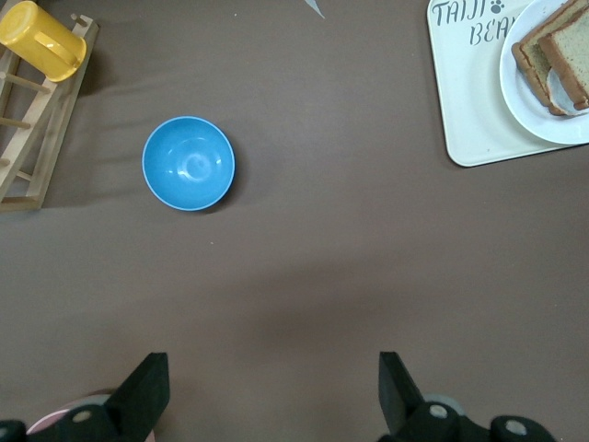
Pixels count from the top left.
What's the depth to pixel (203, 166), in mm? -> about 556 mm
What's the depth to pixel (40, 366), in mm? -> about 607 mm
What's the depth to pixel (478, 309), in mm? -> about 582 mm
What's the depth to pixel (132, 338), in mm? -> about 599 mm
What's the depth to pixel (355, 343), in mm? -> about 592 mm
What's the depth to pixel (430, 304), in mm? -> about 583 mm
